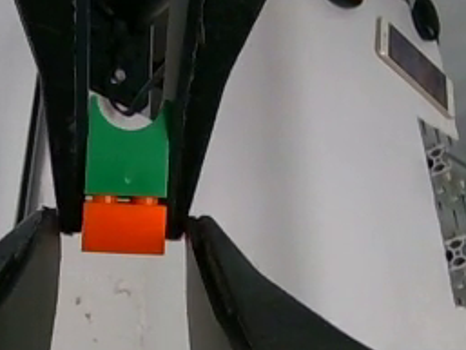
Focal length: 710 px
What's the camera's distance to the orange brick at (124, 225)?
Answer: 138 millimetres
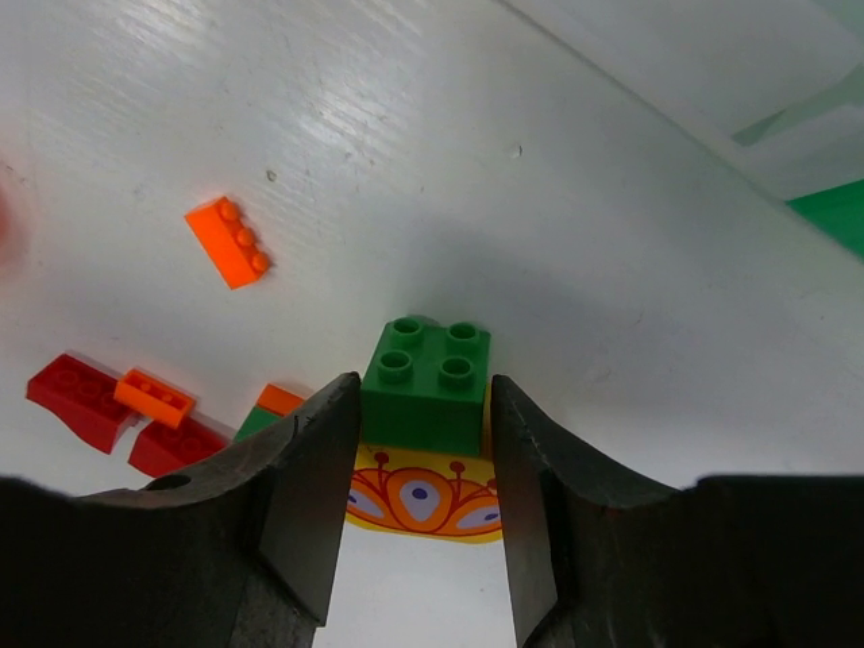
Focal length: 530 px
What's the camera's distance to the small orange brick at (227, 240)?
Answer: 144 millimetres
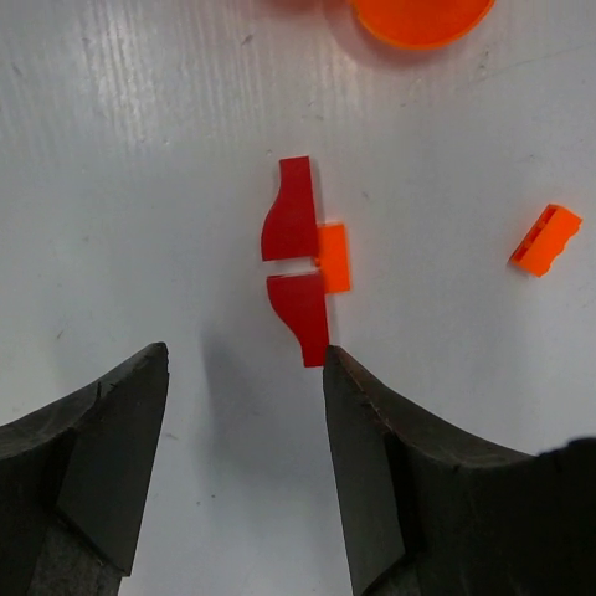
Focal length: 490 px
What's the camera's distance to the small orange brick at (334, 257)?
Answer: 169 millimetres
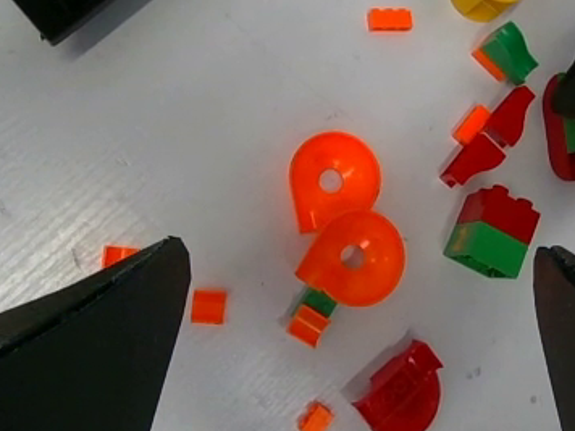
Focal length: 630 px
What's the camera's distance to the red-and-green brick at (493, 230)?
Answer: 331 millimetres
